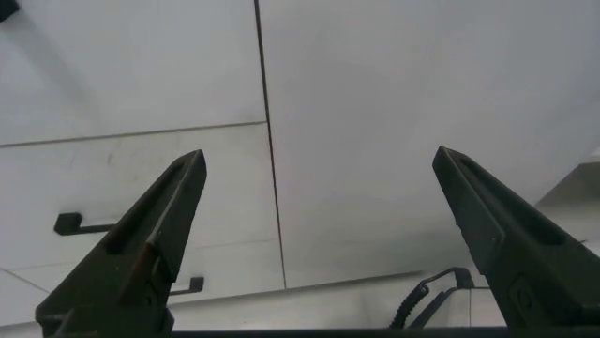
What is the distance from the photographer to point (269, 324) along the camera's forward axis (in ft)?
2.202

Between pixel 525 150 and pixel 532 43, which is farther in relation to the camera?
pixel 525 150

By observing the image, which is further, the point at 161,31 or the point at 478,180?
the point at 161,31

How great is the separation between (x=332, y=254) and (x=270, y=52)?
15.02 inches

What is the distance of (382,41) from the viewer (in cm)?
21.2

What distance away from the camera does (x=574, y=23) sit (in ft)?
0.724

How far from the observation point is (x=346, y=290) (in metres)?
0.712

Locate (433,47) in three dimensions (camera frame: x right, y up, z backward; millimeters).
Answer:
(98, 92, -221)

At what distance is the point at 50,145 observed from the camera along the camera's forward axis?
0.247m

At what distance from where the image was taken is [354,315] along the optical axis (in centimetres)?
68.0

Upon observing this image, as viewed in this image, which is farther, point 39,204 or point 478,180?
point 39,204

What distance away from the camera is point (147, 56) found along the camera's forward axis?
0.654 feet

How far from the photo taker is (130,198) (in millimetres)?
318

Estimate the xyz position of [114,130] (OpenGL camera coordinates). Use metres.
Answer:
(-0.147, 0.034, -0.244)

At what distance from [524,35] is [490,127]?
0.325 feet

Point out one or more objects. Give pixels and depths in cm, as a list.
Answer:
- black pull handle (70, 224): 31.9 cm

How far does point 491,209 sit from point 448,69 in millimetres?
183

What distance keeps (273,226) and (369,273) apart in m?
0.306
